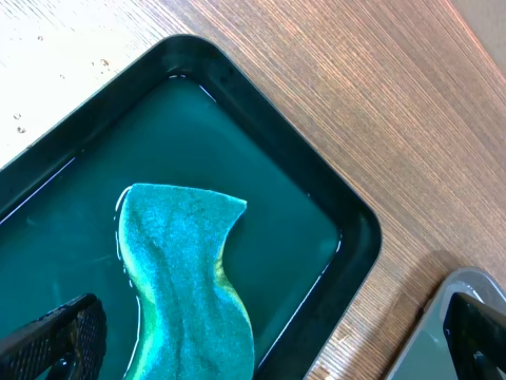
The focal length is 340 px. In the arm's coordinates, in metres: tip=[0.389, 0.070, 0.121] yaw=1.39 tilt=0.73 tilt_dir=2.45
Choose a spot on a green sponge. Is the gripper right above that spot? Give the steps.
Green sponge: pixel (177, 220)
Where the gripper would land: (199, 279)
Error right in the picture ≈ -0.013 m
Error up in the picture ≈ 0.031 m
Picture right, in the arm's axes = (cos(yaw), sin(yaw)) = (cos(1.39), sin(1.39)) = (0.180, 0.984)
Picture up, in the arm's axes = (-sin(yaw), cos(yaw)) = (-0.984, 0.180)
Move = error right * picture right + error up * picture up = -0.013 * (0.180, 0.984) + 0.031 * (-0.984, 0.180) = (-0.033, -0.007) m
New position = tip + move = (0.389, 0.070) + (-0.033, -0.007) = (0.356, 0.063) m
Length of the move = sqrt((-0.033)^2 + (-0.007)^2) = 0.034 m
Lined up (within 0.02 m)? 0.034 >= 0.02, so no
